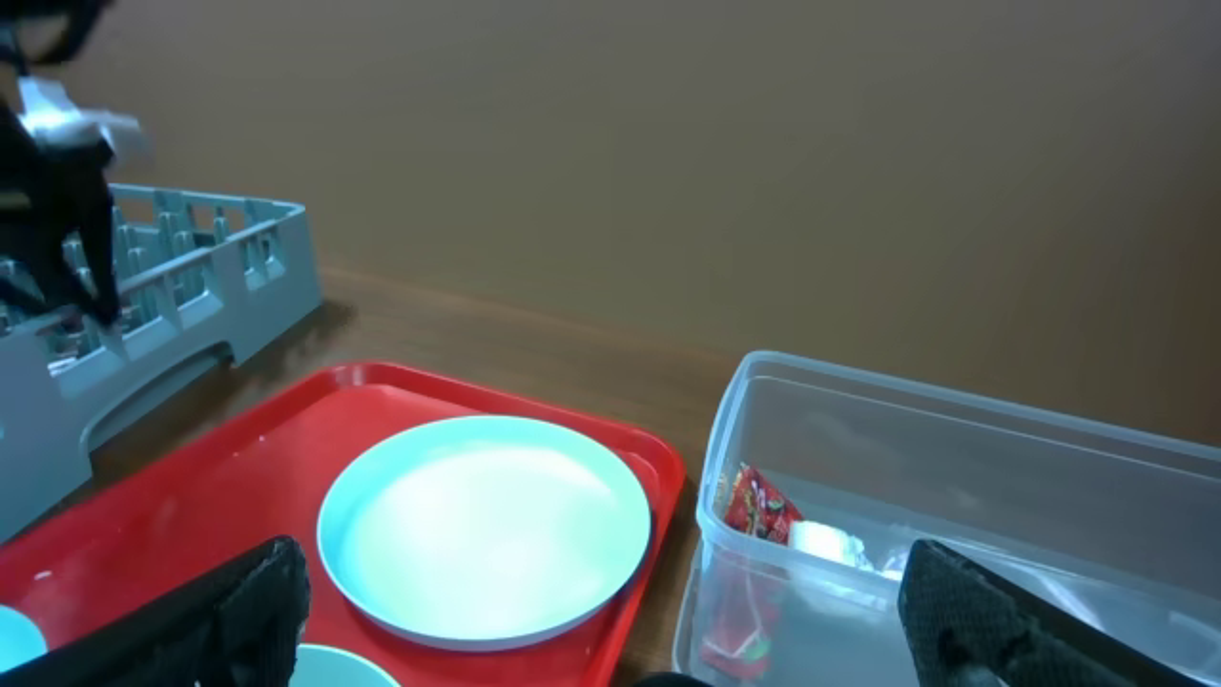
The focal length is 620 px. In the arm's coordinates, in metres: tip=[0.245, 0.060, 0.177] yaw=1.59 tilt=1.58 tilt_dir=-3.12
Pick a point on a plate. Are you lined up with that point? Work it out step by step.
Plate: pixel (485, 521)
Spot straight below the gripper: below the image
Error right in the image: about -0.054 m
Error up in the image: about 0.219 m
Image right, in the arm's axes = (cos(yaw), sin(yaw)) = (cos(1.59), sin(1.59)) = (-0.019, 1.000)
Image up, in the arm's axes = (-sin(yaw), cos(yaw)) = (-1.000, -0.019)
Move = error right * image right + error up * image up = -0.054 * (-0.019, 1.000) + 0.219 * (-1.000, -0.019) = (-0.218, -0.058) m
Goal = tip + move = (0.245, 0.060) + (-0.218, -0.058) = (0.027, 0.002) m
Length of the move = sqrt((-0.218)^2 + (-0.058)^2) = 0.226 m
Lined up (within 0.02 m)? 0.226 >= 0.02, so no
